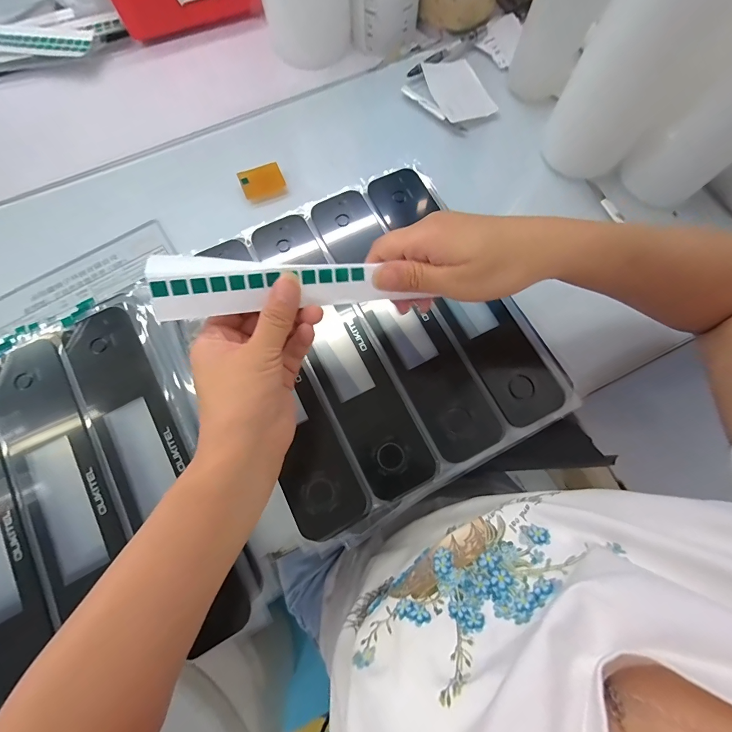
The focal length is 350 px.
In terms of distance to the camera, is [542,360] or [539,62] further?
[539,62]

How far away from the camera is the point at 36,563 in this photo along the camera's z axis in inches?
11.41

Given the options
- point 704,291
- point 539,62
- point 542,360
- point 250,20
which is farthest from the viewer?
point 250,20

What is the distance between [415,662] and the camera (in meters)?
0.195

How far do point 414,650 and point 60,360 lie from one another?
38.1cm

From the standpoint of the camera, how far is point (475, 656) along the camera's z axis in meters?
0.188

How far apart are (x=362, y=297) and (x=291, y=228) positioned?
0.607 ft

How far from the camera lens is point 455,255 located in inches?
9.00

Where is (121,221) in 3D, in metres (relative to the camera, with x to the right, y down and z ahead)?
(-0.307, -0.182, 0.440)

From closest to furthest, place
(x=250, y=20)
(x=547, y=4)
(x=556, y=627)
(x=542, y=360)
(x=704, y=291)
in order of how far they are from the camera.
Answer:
(x=556, y=627) → (x=704, y=291) → (x=542, y=360) → (x=547, y=4) → (x=250, y=20)

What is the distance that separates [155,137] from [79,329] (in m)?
0.367

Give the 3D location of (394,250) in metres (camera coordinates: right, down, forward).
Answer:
(0.021, -0.082, 0.250)

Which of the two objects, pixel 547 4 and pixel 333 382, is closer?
pixel 333 382

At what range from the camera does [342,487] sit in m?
0.318

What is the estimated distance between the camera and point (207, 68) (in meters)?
0.500

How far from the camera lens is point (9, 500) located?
30.3cm

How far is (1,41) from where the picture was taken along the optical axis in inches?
18.36

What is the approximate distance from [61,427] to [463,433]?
14.48 inches

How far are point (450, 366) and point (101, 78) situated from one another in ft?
1.988

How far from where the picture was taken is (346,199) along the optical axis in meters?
0.398

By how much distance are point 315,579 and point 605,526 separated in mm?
379

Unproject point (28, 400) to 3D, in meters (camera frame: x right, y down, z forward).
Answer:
(-0.310, 0.031, 0.323)

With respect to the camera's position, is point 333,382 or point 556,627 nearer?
point 556,627
